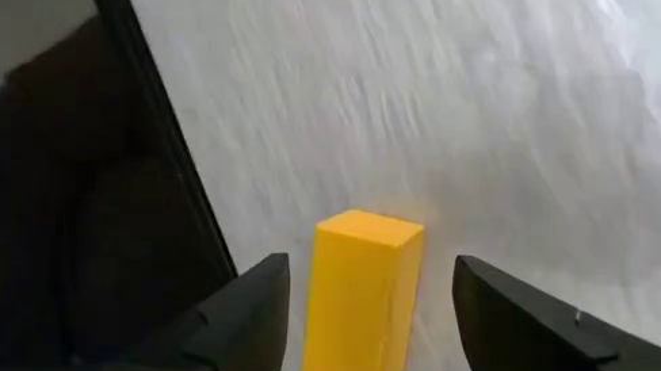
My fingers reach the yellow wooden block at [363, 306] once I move 0.2cm left, 2.5cm down and 2.4cm forward.
